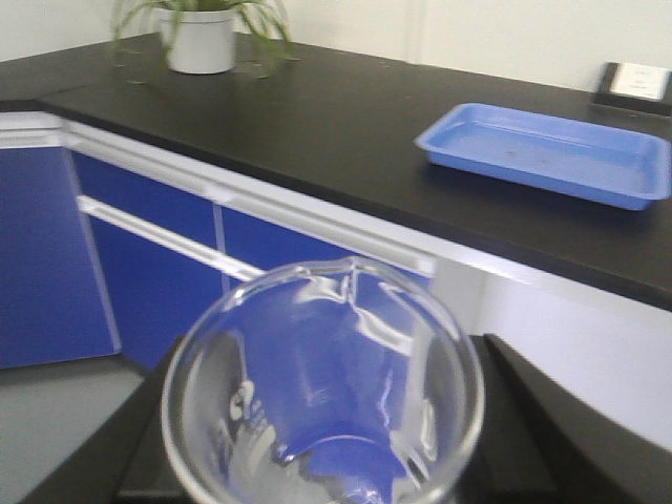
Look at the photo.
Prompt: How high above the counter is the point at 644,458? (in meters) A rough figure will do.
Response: 0.25 metres

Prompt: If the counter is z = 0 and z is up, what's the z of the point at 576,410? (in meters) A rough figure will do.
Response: 0.25 metres

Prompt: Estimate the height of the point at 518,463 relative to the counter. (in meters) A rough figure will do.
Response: 0.24 metres

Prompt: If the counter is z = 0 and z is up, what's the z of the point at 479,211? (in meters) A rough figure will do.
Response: 0.00 metres

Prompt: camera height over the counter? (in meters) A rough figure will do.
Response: 0.32 metres

